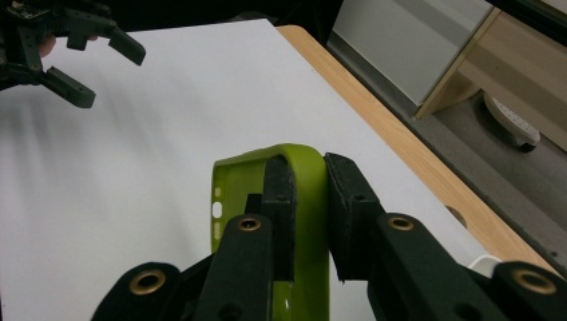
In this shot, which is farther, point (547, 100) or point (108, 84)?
point (547, 100)

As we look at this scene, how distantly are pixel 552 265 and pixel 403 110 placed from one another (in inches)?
36.39

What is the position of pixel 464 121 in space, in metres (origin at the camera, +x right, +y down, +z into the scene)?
(1.048, -0.230, 1.655)

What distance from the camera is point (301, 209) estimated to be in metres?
0.09

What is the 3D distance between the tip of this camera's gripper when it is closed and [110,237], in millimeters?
278

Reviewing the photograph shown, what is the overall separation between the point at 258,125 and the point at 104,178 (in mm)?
217

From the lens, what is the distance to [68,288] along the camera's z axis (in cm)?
26.8

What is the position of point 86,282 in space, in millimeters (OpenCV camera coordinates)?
(-186, 116, 273)

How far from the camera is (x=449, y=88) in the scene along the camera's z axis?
1491 millimetres

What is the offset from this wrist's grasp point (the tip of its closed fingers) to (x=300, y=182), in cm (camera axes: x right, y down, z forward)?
(-0.3, -0.1, -2.1)

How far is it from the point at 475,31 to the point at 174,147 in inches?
53.31

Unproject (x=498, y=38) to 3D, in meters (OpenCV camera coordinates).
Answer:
(0.875, -0.498, 1.166)

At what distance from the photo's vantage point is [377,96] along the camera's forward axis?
5.366 ft

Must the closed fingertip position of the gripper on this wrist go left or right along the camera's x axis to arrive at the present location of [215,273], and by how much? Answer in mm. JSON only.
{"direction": "left", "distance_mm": 22}

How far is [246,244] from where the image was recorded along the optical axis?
6.4 centimetres

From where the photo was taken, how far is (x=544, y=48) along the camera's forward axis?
1060 mm

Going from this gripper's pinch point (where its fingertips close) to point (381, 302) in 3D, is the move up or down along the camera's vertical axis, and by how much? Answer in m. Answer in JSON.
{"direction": "down", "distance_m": 0.025}

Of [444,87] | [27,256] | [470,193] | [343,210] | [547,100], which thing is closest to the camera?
[343,210]

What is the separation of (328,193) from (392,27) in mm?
1630

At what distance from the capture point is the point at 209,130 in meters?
0.42

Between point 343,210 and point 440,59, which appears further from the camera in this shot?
point 440,59

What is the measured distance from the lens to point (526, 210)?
1.31 meters

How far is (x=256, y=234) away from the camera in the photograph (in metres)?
0.07

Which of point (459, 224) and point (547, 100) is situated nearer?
point (459, 224)

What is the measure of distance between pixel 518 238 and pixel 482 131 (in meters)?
1.44

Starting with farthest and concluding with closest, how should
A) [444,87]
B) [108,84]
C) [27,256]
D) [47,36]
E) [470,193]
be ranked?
[444,87] → [470,193] → [108,84] → [47,36] → [27,256]

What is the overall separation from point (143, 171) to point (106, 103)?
134 mm
